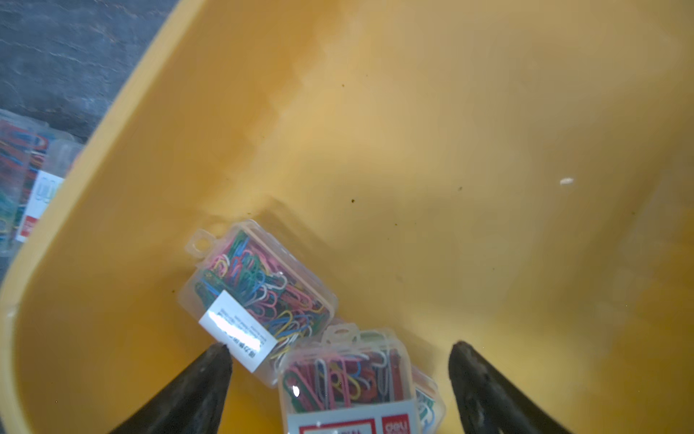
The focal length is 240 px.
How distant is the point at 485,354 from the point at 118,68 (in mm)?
276

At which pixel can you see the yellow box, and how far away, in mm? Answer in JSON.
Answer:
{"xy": [93, 226], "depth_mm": 86}

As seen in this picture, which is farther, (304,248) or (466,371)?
(304,248)

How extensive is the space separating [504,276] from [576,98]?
0.351 ft

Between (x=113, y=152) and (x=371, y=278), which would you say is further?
(x=371, y=278)

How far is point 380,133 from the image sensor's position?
14.4cm

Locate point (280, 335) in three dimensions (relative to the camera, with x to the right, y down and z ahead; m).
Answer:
(-0.029, 0.055, 0.120)

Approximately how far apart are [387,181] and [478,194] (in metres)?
0.054

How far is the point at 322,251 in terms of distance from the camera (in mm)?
142

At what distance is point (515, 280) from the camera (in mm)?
142

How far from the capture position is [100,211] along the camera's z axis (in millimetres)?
86

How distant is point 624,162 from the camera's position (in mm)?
145

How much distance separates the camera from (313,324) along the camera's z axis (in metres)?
0.123

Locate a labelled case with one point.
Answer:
[346,379]

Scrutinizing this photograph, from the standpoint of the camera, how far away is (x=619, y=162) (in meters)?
0.144

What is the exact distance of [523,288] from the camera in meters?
0.142

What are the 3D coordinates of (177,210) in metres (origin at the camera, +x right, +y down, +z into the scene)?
(-0.076, -0.003, 0.114)

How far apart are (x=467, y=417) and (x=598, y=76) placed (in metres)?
0.189

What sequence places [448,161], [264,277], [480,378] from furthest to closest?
[448,161], [264,277], [480,378]
